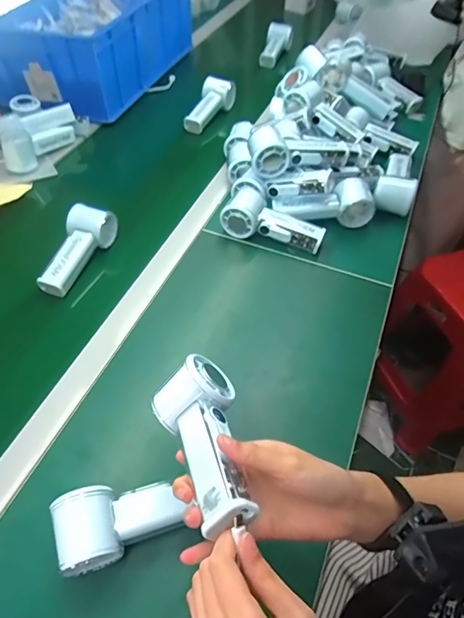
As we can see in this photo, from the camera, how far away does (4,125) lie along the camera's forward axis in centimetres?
75.9

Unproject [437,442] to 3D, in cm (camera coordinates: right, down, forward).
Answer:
(57.7, 38.2, 120.1)

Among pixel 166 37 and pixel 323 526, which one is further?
pixel 166 37

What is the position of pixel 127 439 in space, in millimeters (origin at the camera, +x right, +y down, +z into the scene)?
(-115, 142, 439)

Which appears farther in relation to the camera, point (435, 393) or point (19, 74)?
point (435, 393)

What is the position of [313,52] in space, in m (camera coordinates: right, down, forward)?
(0.164, -0.524, 0.877)

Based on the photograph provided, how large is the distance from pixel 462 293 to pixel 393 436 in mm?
488

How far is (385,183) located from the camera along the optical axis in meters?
0.687

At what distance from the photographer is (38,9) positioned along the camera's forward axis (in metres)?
0.987

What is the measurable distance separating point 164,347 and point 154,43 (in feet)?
2.654

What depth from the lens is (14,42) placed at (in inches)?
33.41

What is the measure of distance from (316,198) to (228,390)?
39.2 cm

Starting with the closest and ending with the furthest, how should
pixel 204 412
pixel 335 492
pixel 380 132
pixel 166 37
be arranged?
pixel 335 492 → pixel 204 412 → pixel 380 132 → pixel 166 37

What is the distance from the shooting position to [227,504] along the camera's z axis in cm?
26.9

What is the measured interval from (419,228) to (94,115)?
2.983 feet

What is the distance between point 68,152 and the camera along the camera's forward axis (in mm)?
844

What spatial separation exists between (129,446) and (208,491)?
178mm

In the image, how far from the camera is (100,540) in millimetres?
336

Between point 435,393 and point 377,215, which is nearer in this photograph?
point 377,215

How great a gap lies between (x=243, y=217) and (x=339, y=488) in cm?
41.9

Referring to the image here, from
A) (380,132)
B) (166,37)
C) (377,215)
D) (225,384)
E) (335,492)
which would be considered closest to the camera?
(335,492)

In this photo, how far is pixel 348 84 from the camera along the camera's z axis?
83.3cm

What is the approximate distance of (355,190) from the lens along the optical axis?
0.666 meters
